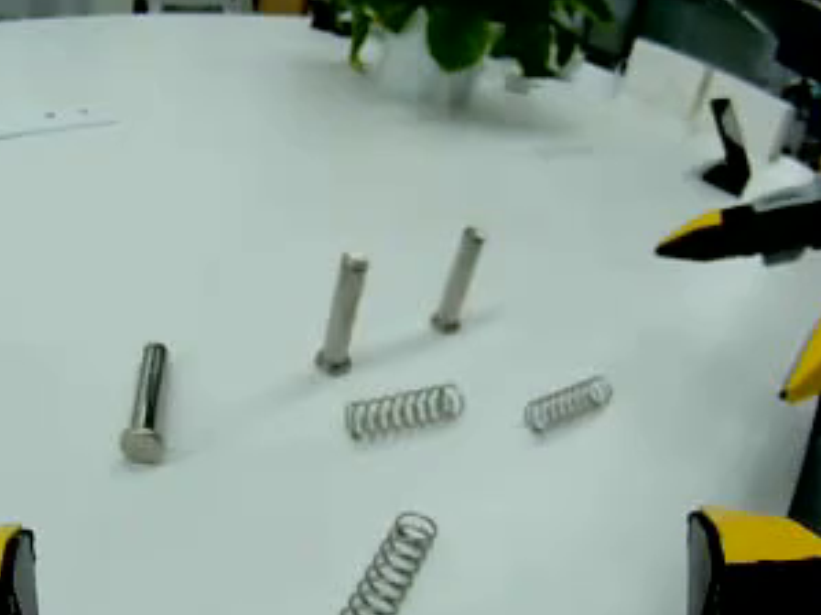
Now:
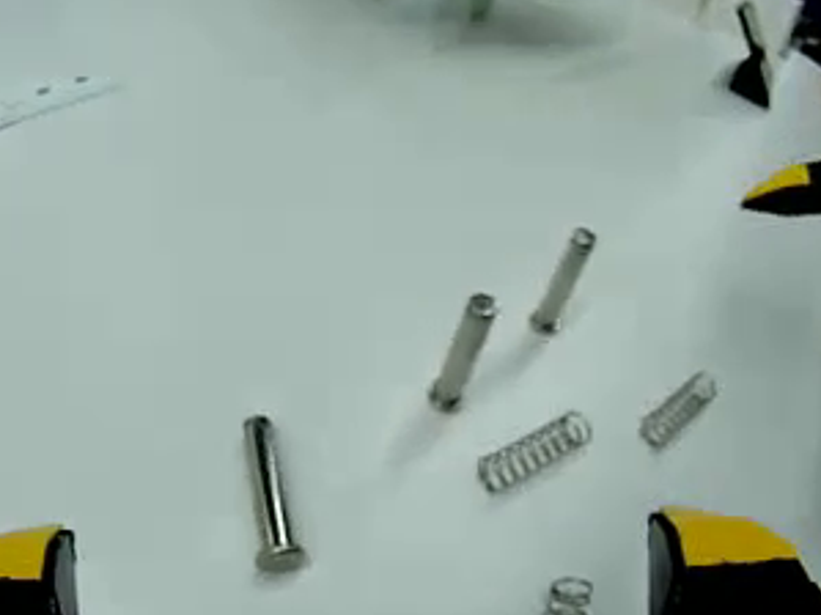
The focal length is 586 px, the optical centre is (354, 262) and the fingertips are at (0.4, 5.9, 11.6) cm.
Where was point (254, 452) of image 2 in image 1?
[145, 366]
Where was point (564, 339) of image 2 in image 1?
[465, 339]
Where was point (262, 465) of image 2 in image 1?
[146, 375]
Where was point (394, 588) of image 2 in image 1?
[242, 497]
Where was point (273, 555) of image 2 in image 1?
[134, 438]
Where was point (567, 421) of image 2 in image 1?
[442, 390]
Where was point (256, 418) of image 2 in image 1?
[154, 345]
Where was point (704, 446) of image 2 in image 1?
[591, 441]
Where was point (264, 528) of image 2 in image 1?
[134, 420]
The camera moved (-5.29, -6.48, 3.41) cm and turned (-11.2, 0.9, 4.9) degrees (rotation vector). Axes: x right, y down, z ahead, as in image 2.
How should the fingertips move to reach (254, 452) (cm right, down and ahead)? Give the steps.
In image 1: (145, 366)
Lens distortion: small
Corrected for the turn = (145, 366) rotated by (11.2, -0.9, -4.9) degrees = (143, 268)
Disparity in y = 268 - 452 = -184 px
Pixels from centre = 268 - 262 = 6 px
Depth = (focal length * move down - pixels from centre * move ahead) / disparity = (586 * (-6.48) - 6 * 3.41) / (-184) = (-3797.28 - 20.46) / (-184) = -3817.74 / (-184) = 20.7 cm
Right of the camera ~ -3.7 cm
Down from the camera ~ 7.1 cm
From the fingertips = (right, down, depth) - fingertips = (-3.7, 7.1, 20.7) - (0.4, 5.9, 11.6) = (-4.1, 1.2, 9.1) cm
Is that point where the fingertips would close? no
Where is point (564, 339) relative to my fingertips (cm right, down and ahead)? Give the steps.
In image 1: (465, 339)
Lens distortion: small
Corrected for the turn = (465, 339) rotated by (11.2, -0.9, -4.9) degrees = (456, 215)
Disparity in y = 215 - 339 = -124 px
Pixels from centre = 215 - 262 = -47 px
Depth = (focal length * move down - pixels from centre * move ahead) / disparity = (586 * (-6.48) - (-47) * 3.41) / (-124) = (-3797.28 - (-160.27)) / (-124) = -3637.01 / (-124) = 29.3 cm
Right of the camera ~ 11.1 cm
Down from the camera ~ 4.1 cm
From the fingertips = (right, down, depth) - fingertips = (11.1, 4.1, 29.3) - (0.4, 5.9, 11.6) = (10.7, -1.8, 17.7) cm
Is that point where the fingertips would close? no
